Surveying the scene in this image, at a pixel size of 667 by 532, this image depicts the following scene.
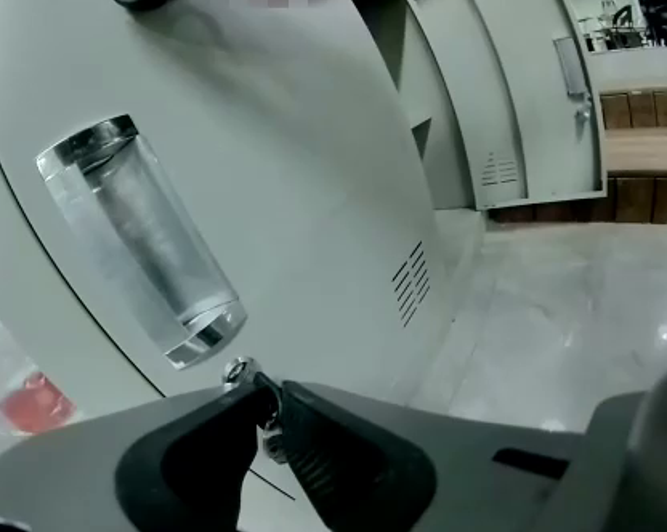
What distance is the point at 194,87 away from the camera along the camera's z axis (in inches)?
3.19

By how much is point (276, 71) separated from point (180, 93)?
0.062 meters

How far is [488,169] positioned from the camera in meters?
0.399

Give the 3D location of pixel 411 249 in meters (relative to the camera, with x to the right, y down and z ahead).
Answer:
(0.070, -0.015, 0.221)

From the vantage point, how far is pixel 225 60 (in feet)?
0.297

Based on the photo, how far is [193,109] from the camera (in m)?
0.082

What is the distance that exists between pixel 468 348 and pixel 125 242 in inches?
13.88

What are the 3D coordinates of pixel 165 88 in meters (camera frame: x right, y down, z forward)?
(-0.065, -0.076, 0.072)

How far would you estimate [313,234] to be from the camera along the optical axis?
0.135m

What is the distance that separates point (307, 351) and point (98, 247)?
11.5 cm

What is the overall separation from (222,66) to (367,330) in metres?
0.186

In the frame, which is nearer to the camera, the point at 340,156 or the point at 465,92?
the point at 340,156

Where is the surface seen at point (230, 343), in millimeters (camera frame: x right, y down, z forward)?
(-45, 36, 99)

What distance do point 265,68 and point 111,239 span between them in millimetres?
119

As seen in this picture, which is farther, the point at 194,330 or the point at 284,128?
the point at 284,128

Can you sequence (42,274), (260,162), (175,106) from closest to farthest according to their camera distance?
(42,274)
(175,106)
(260,162)

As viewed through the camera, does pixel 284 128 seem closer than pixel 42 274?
No

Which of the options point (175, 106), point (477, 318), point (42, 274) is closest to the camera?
point (42, 274)

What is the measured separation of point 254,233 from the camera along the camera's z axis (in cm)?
10.7

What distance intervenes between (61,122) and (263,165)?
8.9 cm

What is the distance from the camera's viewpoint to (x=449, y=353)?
0.295m

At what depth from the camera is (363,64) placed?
0.578 feet

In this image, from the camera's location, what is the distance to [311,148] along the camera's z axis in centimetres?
13.3
